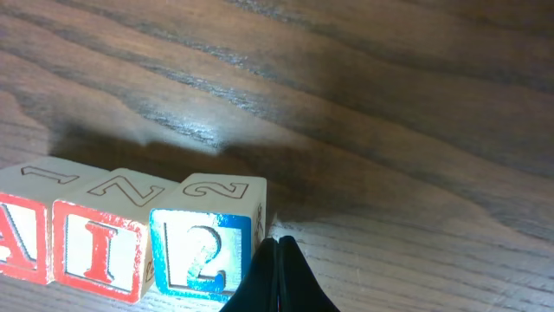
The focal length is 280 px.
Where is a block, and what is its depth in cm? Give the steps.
Position in the image: (35, 181)
Endpoints: (26, 280), (57, 158)
Span in the image = √((57 − 26)² + (280 − 158)²) = 126 px
Real span ≈ 4.3 cm
Depth = focal length × real span / span in the image = 280 × 4.3 / 126 = 9.6 cm
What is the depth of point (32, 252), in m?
0.087
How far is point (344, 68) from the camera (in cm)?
9.1
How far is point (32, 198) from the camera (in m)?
0.084
